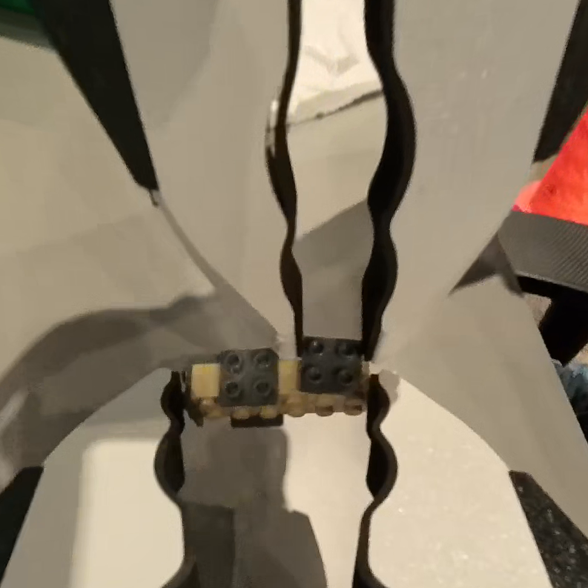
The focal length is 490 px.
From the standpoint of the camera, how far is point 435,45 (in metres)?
0.08

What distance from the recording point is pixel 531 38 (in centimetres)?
8.4

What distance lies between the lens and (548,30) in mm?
83

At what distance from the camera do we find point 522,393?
0.24 m

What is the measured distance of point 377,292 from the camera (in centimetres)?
11.1

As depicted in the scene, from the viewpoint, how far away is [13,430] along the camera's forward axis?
0.545 ft

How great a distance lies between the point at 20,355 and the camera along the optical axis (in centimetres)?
19.1

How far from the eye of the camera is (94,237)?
0.823 ft

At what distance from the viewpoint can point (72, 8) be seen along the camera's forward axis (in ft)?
0.27
